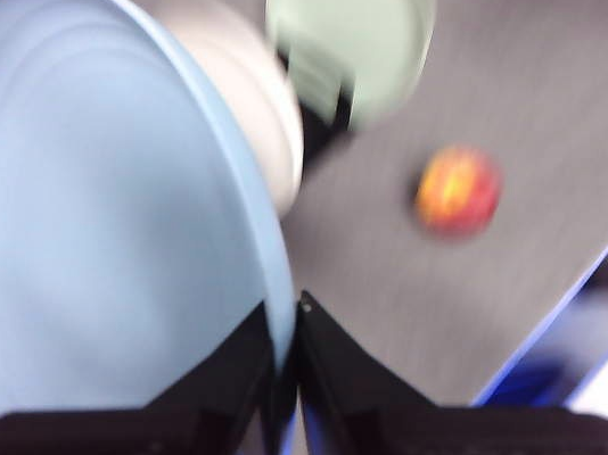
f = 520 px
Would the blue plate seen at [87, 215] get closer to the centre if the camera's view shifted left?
yes

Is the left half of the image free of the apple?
yes

